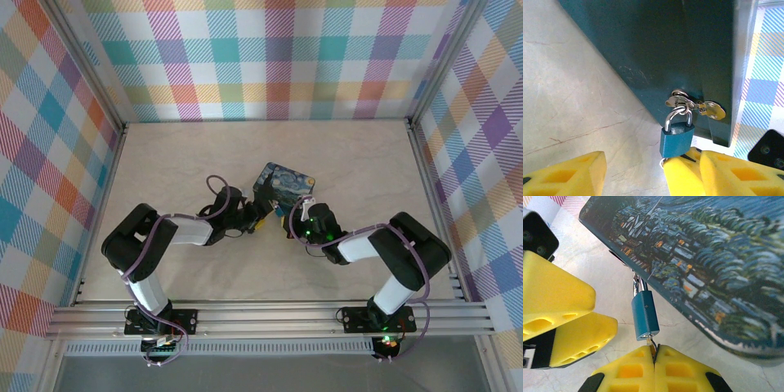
From the camera, how far is the key near (652, 343) (centimeters)? Return JSON.
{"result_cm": 9.1}
What's the distance to the padlock near (644, 314) from the camera position (centimeters)? Return JSON.
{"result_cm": 9.2}
From the camera's viewpoint, is the point at (592, 257) closer in than the point at (615, 268)? Return JSON.
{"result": false}
How far is the point at (572, 280) from where the picture was taken (centimeters)? Return JSON.
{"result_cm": 8.0}
Depth reading at the point at (644, 335) (centimeters)? Return JSON.
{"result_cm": 9.2}
How far back from the lens is the point at (539, 349) (centimeters)? Return JSON.
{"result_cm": 11.3}
